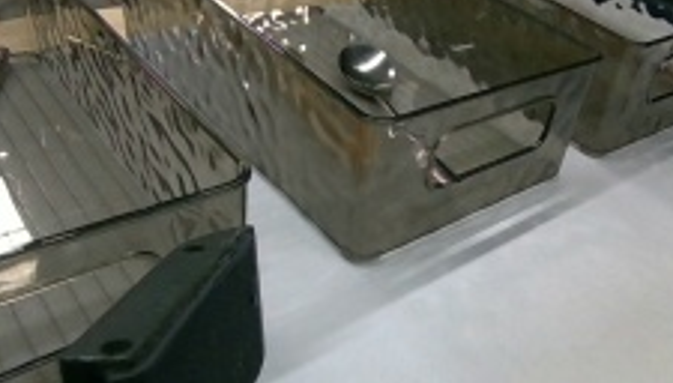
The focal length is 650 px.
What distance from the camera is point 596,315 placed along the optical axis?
0.277 metres

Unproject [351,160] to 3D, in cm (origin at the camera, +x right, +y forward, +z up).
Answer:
(0.7, 26.7, 1.3)

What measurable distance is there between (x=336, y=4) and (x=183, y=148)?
285 mm

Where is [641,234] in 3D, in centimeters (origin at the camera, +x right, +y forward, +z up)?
(16.3, 32.7, -2.3)

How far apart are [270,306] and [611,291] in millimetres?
157

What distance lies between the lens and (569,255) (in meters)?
0.310

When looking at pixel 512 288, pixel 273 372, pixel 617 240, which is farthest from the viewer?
pixel 617 240

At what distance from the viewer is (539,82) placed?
0.293m

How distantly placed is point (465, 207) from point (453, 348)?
0.277 feet

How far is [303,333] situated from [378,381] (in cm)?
3.7

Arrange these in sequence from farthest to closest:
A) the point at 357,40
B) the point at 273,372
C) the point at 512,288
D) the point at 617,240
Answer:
the point at 357,40, the point at 617,240, the point at 512,288, the point at 273,372

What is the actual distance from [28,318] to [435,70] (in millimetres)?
280

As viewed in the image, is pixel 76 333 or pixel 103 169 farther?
pixel 103 169

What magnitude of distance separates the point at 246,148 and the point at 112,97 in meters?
0.066

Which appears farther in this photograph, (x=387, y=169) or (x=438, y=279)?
(x=438, y=279)

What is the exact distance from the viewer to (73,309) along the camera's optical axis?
0.263 m

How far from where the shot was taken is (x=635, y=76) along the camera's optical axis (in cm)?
35.3

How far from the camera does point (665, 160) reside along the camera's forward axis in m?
0.390

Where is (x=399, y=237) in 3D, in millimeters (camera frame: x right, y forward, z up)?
(30, 298, -21)

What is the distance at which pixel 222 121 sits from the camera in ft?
1.181

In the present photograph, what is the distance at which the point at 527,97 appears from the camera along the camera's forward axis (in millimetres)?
295

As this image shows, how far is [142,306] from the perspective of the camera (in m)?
0.079
